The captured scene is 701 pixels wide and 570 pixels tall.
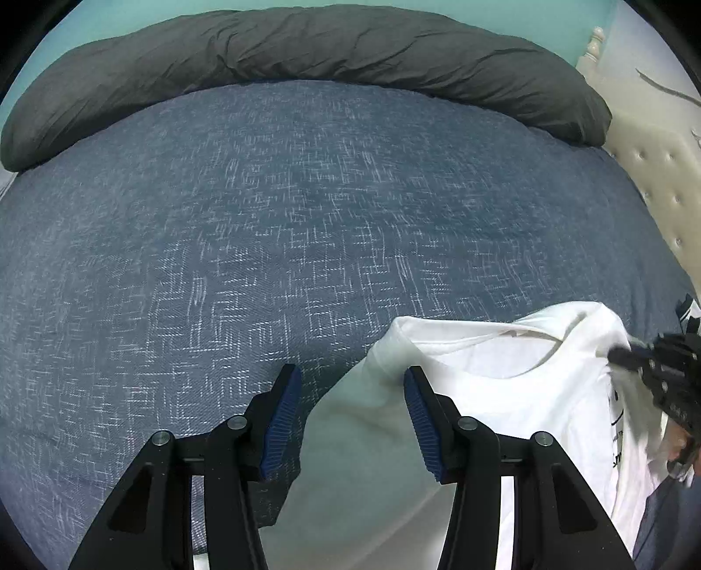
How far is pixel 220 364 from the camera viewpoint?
0.421ft

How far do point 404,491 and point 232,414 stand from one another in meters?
0.092

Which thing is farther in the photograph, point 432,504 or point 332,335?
point 332,335

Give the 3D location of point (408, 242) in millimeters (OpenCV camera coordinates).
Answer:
(40, -38, 192)

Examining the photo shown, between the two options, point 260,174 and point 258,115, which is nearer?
point 260,174

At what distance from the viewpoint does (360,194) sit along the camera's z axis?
21.3 cm

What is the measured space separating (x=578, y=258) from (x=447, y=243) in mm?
192

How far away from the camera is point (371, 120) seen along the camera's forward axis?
0.304 meters

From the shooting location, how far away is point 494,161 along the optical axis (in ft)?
1.003

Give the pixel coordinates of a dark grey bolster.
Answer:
(307,48)

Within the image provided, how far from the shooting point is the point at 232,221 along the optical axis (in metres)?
0.180

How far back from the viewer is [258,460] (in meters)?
0.061

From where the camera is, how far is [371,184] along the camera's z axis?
8.79 inches

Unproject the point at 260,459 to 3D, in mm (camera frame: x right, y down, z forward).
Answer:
(-26, 45, 61)

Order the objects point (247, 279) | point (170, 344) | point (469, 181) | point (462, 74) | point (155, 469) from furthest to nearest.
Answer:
point (462, 74) > point (469, 181) > point (247, 279) > point (170, 344) > point (155, 469)

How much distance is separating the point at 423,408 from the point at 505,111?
0.671m

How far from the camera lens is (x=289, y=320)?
14.7 centimetres

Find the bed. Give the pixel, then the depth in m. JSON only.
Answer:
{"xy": [263, 219], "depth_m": 0.184}
